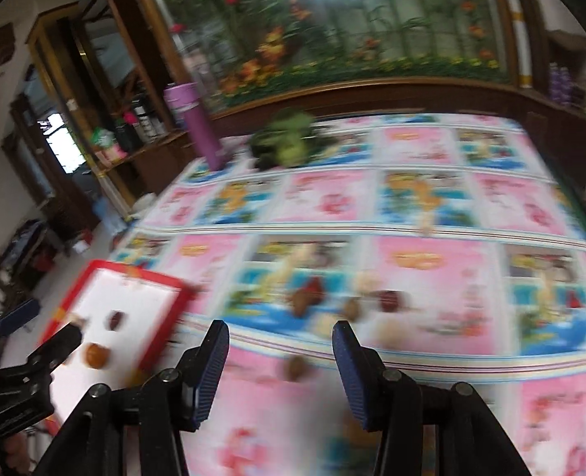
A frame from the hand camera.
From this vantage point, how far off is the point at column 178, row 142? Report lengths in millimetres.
1337 mm
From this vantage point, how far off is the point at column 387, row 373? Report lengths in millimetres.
72 mm
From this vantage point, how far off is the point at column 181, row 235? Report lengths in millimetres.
385 mm
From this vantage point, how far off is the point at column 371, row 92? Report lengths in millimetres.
1002 mm
